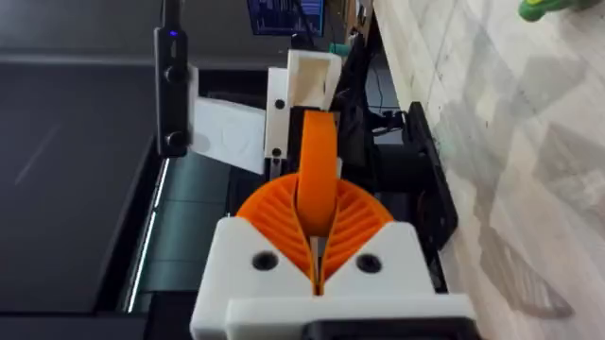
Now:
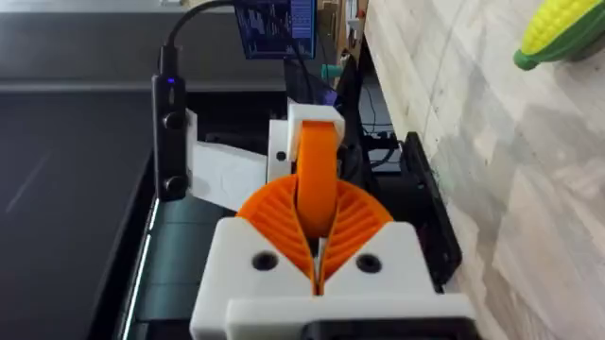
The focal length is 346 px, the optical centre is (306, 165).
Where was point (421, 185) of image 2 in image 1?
[421, 153]
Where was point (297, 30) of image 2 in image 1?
[306, 6]
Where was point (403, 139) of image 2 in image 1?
[406, 109]
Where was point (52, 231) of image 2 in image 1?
[60, 203]
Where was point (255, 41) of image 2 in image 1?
[263, 16]
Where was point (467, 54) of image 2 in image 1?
[473, 14]
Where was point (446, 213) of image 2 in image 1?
[445, 180]
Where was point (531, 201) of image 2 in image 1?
[528, 157]
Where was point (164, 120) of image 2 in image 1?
[166, 73]
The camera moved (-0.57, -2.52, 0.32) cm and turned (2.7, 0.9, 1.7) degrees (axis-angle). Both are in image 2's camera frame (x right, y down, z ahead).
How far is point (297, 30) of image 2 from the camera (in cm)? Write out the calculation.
Same point in image 1: (306, 6)
Lens distortion: small
Corrected for the turn = (306, 6) rotated by (-2.7, -0.9, -1.7) degrees = (296, 25)
Shift in y = 25 - 30 = -5 px, too small to triangulate
Depth: about 164.7 cm
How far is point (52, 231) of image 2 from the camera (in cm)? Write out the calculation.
Same point in image 1: (60, 203)
Lens distortion: small
Corrected for the turn = (60, 203) rotated by (-2.7, -0.9, -1.7) degrees = (51, 228)
Shift in y = 228 - 231 = -3 px, too small to triangulate
Depth: about 221.3 cm
